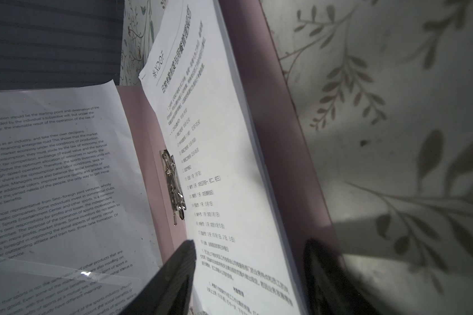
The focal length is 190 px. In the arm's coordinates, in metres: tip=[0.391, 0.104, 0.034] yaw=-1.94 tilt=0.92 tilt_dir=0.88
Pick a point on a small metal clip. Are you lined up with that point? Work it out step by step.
Small metal clip: at (173, 183)
Spot straight below the gripper: (276, 233)
Error right in the picture ≈ -0.190 m
Error up in the picture ≈ -0.035 m (measured parallel to the ground, though from here the point appears above the landing spot)
Picture right, in the arm's axes = (cos(yaw), sin(yaw)) = (cos(-1.94), sin(-1.94)) = (-0.361, -0.933)
Picture up, in the arm's axes = (-sin(yaw), cos(yaw)) = (0.933, -0.361)
Move = error right × picture right + error up × picture up = -0.190 × (-0.361, -0.933) + (-0.035) × (0.933, -0.361) = (0.036, 0.190) m
Goal = tip + move = (0.391, 0.104) + (0.036, 0.190) = (0.427, 0.294) m
Length of the move = √(0.036² + 0.190²) = 0.193 m
Lined up (within 0.02 m)? 0.193 ≥ 0.02, so no
